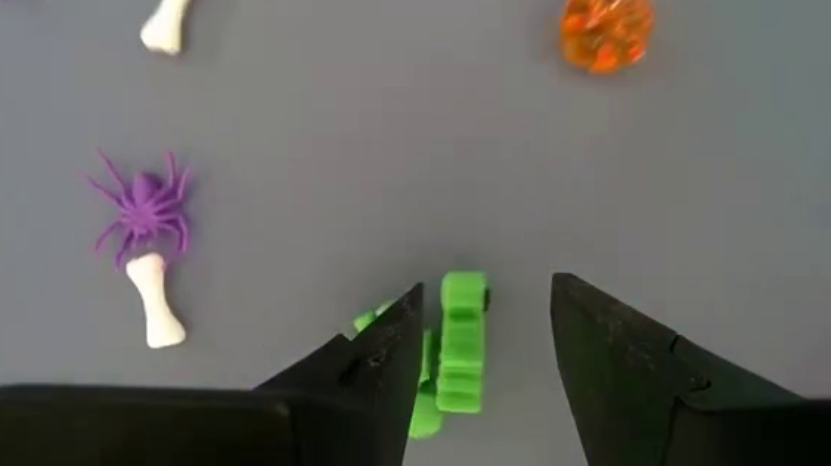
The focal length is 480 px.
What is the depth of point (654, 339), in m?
0.072
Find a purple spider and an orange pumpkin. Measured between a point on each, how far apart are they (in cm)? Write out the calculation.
Purple spider: pixel (140, 207), depth ~ 12.6 cm
Orange pumpkin: pixel (605, 24), depth ~ 12.2 cm
Offset in the image plane ~ 13.1 cm
Depth offset = 12.6 - 12.2 = 0.4 cm
Straight-line distance = sqrt(offset in the image plane**2 + depth offset**2) = sqrt(13.1**2 + 0.4**2) = 13.1 cm
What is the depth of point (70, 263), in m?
0.131
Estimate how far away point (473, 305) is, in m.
0.118
